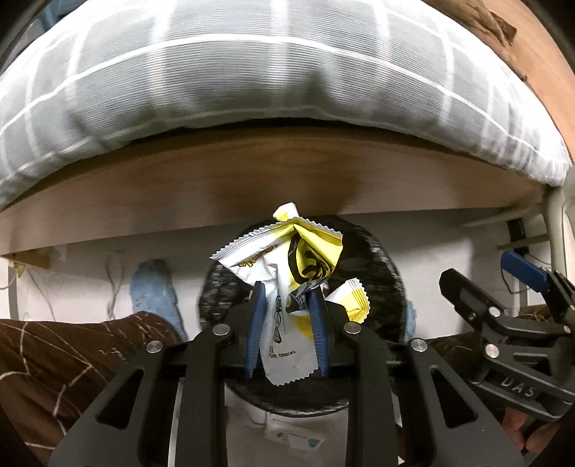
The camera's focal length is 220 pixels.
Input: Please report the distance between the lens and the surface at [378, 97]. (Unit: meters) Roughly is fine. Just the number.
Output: 0.08
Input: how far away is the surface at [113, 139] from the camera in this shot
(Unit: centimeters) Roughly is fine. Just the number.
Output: 7
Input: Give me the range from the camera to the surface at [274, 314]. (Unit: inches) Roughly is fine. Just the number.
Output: 4
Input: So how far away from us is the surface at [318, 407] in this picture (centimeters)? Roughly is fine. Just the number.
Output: 22
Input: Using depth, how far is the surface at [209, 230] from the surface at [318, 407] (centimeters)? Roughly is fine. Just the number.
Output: 45
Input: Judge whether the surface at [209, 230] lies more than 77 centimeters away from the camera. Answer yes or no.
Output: No.
